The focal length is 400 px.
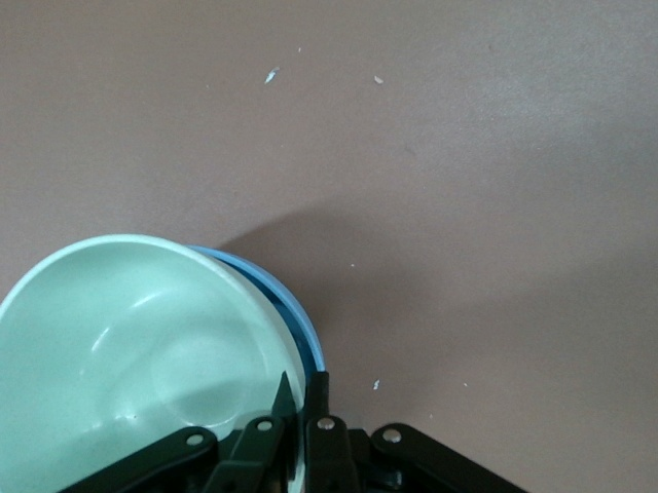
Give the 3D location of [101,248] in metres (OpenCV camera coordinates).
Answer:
(-0.082, 0.000, 0.141)

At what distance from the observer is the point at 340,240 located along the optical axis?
0.22 metres

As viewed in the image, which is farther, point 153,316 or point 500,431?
point 500,431

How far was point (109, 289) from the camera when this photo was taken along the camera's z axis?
16.3cm

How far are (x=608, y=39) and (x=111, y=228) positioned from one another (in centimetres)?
28.3

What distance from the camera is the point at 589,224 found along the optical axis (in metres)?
0.20

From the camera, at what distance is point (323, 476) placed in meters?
0.09

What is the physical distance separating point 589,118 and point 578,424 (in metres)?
0.16

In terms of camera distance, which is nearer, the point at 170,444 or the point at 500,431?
the point at 170,444

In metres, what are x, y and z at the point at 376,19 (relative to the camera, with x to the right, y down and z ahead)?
(0.024, -0.120, 0.206)

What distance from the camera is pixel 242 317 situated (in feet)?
0.58

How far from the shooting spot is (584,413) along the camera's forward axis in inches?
8.27

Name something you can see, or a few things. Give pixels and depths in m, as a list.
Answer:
- green bowl (134, 348): 0.183 m

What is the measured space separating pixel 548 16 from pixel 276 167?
15.6 centimetres

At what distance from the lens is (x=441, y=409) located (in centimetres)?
22.1

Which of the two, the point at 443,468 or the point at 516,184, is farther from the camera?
the point at 516,184

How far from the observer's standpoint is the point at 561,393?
0.21 m

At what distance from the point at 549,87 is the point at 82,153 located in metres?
0.26
